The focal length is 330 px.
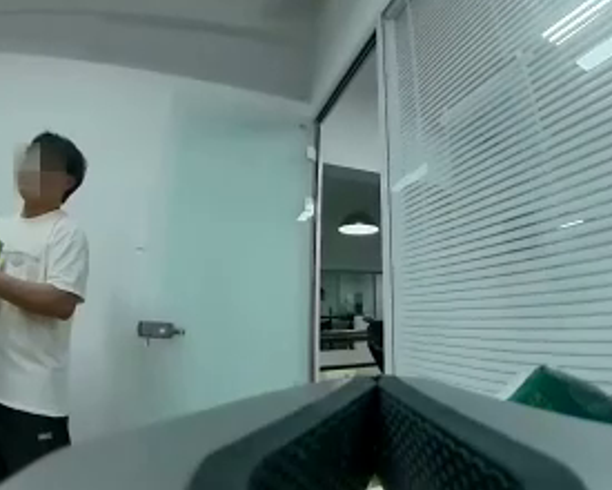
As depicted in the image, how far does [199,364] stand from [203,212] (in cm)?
81.4

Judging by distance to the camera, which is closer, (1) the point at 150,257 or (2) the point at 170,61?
(1) the point at 150,257

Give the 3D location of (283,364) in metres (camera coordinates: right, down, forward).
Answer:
(-0.134, 0.661, 1.848)

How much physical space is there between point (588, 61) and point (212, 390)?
1.994 meters

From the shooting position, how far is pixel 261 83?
87.51 inches

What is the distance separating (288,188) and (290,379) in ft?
3.673

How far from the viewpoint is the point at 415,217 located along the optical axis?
987 millimetres

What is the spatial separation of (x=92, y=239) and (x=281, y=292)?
1070 mm

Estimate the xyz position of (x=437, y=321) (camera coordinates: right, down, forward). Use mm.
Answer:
(350, 215, 857)

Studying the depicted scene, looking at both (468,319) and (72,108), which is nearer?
(468,319)

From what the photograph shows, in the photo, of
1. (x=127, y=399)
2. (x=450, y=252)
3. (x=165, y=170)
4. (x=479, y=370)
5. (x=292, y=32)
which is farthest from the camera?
(x=292, y=32)

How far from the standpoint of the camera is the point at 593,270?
454mm

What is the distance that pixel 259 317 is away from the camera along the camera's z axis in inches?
73.49

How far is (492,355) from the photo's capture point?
668 mm

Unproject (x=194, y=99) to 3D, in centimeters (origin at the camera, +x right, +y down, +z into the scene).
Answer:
(-73.0, -90.7, 202.1)

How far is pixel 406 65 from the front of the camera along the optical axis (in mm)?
1115

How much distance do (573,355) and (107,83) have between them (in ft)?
8.368

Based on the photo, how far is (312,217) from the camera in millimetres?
2068

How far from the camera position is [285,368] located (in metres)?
1.849

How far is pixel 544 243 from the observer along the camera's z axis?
22.03 inches

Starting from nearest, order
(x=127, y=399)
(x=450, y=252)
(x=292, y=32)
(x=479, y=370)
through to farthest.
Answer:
(x=479, y=370)
(x=450, y=252)
(x=127, y=399)
(x=292, y=32)

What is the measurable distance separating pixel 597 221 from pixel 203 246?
1.772 metres
